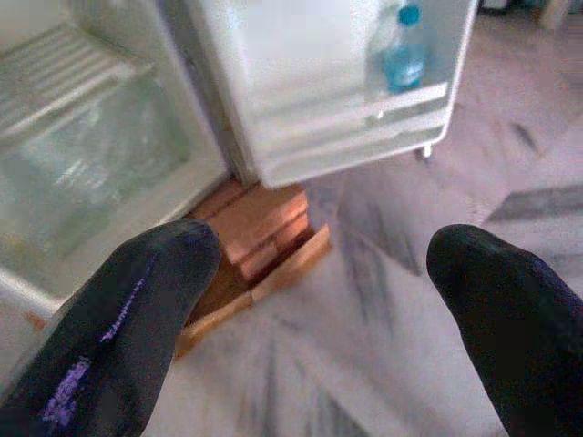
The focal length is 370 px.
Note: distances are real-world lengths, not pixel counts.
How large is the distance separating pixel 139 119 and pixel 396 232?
0.647 metres

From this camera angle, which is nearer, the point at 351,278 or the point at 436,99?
the point at 436,99

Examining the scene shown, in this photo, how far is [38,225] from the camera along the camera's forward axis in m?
0.700

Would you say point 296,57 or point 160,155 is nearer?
point 296,57

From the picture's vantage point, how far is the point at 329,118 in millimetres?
623

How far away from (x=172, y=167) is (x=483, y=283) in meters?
0.819

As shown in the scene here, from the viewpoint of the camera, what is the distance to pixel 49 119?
585 mm

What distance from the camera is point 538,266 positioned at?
7.2 centimetres

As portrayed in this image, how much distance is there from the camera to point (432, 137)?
67.5 cm

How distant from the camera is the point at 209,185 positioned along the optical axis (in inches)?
31.85

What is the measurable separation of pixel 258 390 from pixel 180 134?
22.61 inches

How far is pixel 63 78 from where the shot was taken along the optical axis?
61.9 centimetres

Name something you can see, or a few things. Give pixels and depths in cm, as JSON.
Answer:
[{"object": "bottle", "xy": [401, 51], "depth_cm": 58.6}, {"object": "wooden board", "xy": [260, 246], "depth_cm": 82.4}]

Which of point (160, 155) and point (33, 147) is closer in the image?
point (33, 147)

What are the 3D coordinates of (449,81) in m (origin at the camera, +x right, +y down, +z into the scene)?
(0.257, -0.230, 0.598)

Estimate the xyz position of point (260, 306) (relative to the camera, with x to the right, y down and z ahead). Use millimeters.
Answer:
(-78, 205, 890)

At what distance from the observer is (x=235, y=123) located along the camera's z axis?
61.6 centimetres

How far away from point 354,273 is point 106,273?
2.817ft
